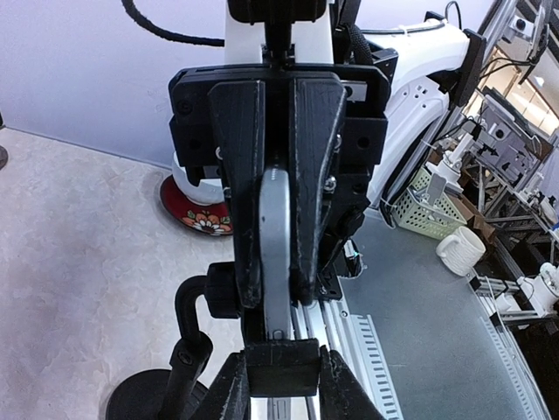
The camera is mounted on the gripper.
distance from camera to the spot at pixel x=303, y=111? The distance from the camera to the spot at pixel x=303, y=111 is 10.1cm.
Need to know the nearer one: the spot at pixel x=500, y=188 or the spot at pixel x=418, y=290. Of the spot at pixel x=418, y=290 and the spot at pixel x=500, y=188, the one nearer the lens is the spot at pixel x=418, y=290.
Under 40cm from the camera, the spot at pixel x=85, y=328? Yes
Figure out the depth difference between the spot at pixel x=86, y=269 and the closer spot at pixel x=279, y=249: Subtracting the depth of the spot at pixel x=279, y=249 from that of the spot at pixel x=86, y=269 gives 23.6cm.
